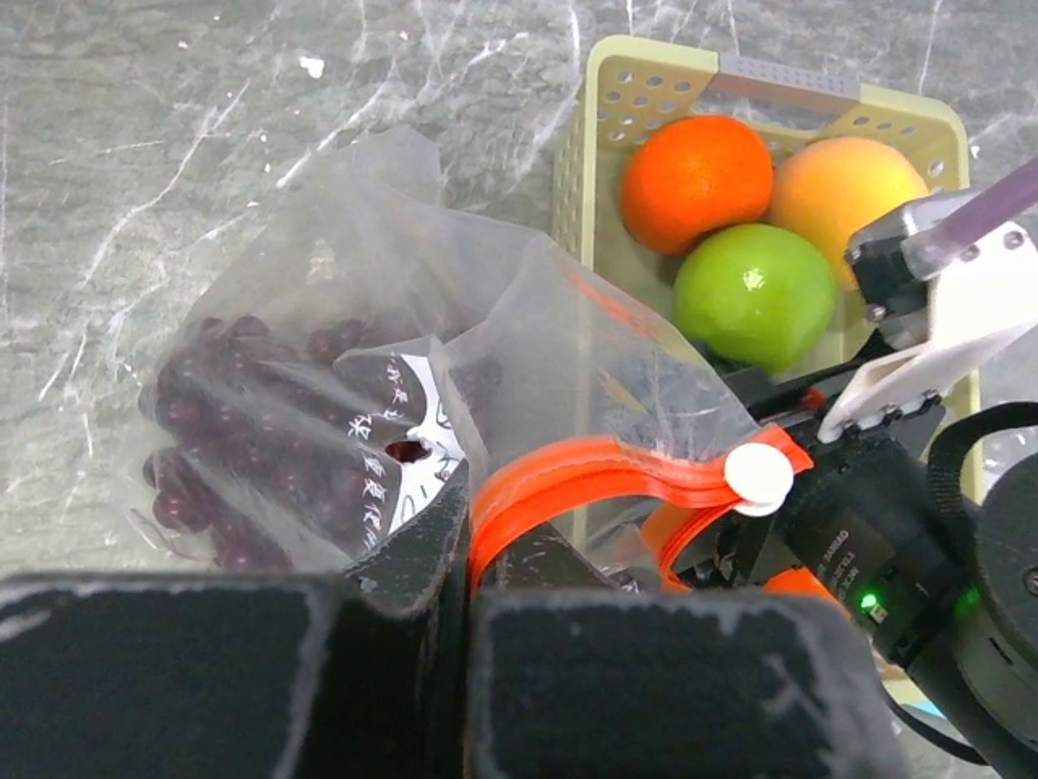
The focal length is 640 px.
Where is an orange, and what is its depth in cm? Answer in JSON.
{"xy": [698, 179], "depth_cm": 30.5}
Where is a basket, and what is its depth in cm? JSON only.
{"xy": [643, 85], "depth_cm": 30.3}
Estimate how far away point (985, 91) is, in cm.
44.5
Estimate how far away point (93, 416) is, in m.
0.292
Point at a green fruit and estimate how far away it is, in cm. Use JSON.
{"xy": [754, 291], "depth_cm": 30.1}
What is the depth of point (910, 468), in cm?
20.9
